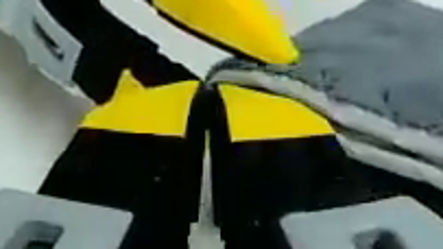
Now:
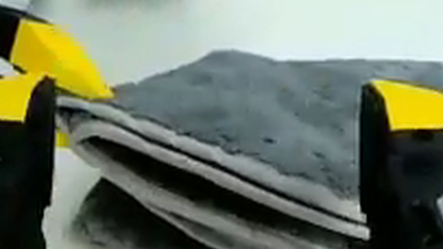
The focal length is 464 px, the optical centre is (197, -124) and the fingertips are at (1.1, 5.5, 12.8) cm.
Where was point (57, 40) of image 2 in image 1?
out of view
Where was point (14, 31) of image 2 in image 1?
out of view
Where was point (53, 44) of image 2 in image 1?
out of view
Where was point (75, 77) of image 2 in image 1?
[248, 32]
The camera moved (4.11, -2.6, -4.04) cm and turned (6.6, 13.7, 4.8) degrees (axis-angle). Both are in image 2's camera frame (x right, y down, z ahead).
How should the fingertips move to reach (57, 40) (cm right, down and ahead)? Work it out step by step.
In image 1: out of view, so can't triangulate
Depth ≈ 18.9 cm
Right of the camera ≈ -6.2 cm
Down from the camera ≈ 7.3 cm
From the fingertips = (right, down, depth) − fingertips = (-6.2, 7.3, 18.9) − (1.1, 5.5, 12.8) = (-7.3, 1.8, 6.1) cm
Between the fingers? no
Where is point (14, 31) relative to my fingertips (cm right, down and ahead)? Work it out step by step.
In image 1: out of view, so can't triangulate
Depth ≈ 19.1 cm
Right of the camera ≈ -8.3 cm
Down from the camera ≈ 7.1 cm
From the fingertips = (right, down, depth) − fingertips = (-8.3, 7.1, 19.1) − (1.1, 5.5, 12.8) = (-9.4, 1.6, 6.3) cm
Between the fingers? no
